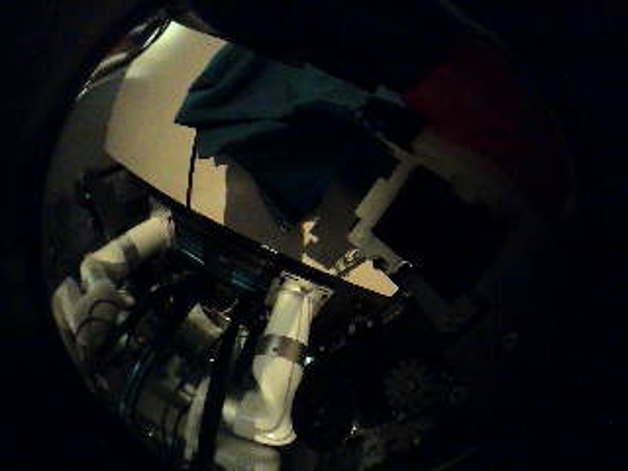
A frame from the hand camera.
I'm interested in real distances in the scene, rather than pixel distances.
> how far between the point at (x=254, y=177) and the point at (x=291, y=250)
13.0cm
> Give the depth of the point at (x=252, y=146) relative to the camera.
15.7cm
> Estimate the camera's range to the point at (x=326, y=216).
21.7cm
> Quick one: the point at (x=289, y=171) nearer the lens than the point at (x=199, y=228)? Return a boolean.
True
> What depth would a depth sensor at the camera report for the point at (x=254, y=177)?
18.0cm
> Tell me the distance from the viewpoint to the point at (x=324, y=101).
10.6cm
